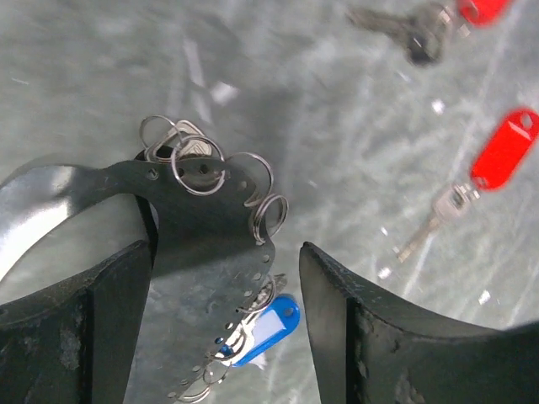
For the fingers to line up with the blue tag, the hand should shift 3 cm right.
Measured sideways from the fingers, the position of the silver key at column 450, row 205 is 13 cm right.
